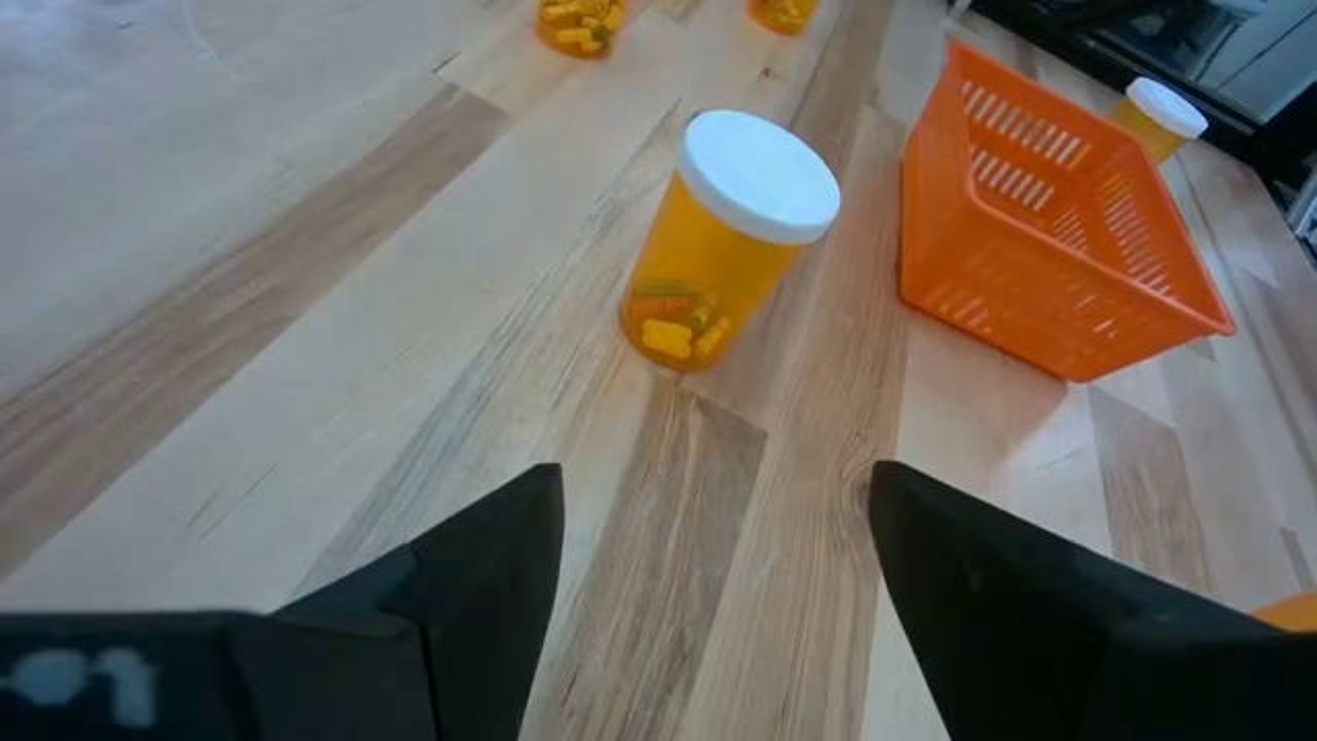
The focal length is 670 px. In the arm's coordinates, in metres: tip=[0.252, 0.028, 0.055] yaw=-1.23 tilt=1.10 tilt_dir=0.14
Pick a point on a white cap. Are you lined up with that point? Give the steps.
White cap: at (756, 175)
Going straight down, the gripper lands at: (605, 631)
Error right in the image ≈ 0.013 m
Error up in the image ≈ 0.092 m
Image right, in the arm's axes = (cos(yaw), sin(yaw)) = (cos(-1.23), sin(-1.23)) = (0.334, -0.942)
Image up, in the arm's axes = (-sin(yaw), cos(yaw)) = (0.942, 0.334)
Move = error right × image right + error up × image up = 0.013 × (0.334, -0.942) + 0.092 × (0.942, 0.334) = (0.091, 0.018) m
Target = tip + move = (0.252, 0.028) + (0.091, 0.018) = (0.343, 0.046) m
Distance to move = √(0.091² + 0.018²) = 0.093 m
Lined up (within 0.02 m)? 0.093 ≥ 0.02, so no
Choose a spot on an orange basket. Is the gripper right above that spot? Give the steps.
Orange basket: at (1050, 256)
Going straight down, the gripper lands at: (605, 631)
Error right in the image ≈ 0.137 m
Error up in the image ≈ 0.128 m
Image right, in the arm's axes = (cos(yaw), sin(yaw)) = (cos(-1.23), sin(-1.23)) = (0.334, -0.942)
Image up, in the arm's axes = (-sin(yaw), cos(yaw)) = (0.942, 0.334)
Move = error right × image right + error up × image up = 0.137 × (0.334, -0.942) + 0.128 × (0.942, 0.334) = (0.166, -0.086) m
Target = tip + move = (0.252, 0.028) + (0.166, -0.086) = (0.418, -0.058) m
Distance to move = √(0.166² + (-0.086)²) = 0.187 m
Lined up (within 0.02 m)? 0.187 ≥ 0.02, so no
